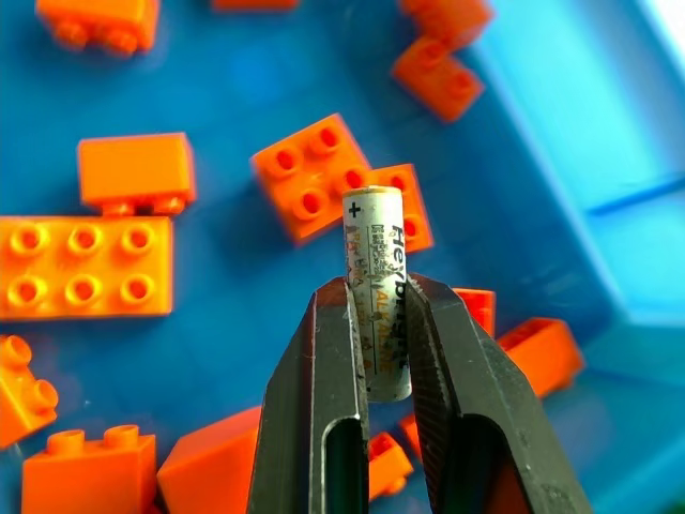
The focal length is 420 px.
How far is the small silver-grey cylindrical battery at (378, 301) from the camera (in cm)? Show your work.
True size ≈ 4.8 cm
Edge pixels: (371, 186), (385, 400)
Apparent size = √((385 - 371)² + (400 - 186)²) = 214 px
Distance from the camera = focal length · true size / apparent size = 420 · 4.8 / 214 = 9.4 cm
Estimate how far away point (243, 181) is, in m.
0.144
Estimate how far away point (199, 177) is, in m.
0.142
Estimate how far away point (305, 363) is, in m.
0.068
